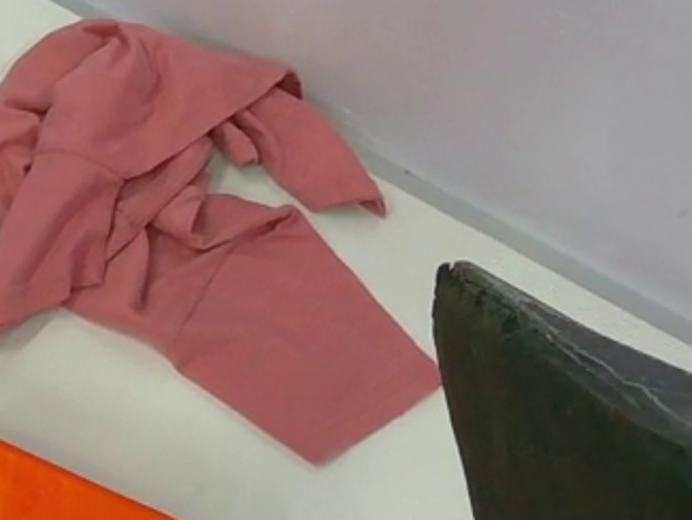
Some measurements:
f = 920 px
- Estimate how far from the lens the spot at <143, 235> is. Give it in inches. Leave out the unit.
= 25.2
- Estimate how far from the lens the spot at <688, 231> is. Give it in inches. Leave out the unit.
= 28.1
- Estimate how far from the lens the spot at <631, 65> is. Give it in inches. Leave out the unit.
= 24.9
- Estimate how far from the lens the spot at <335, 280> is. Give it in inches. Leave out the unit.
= 27.0
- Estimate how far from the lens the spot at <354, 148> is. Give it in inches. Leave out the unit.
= 30.6
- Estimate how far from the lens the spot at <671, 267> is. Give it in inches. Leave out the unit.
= 29.3
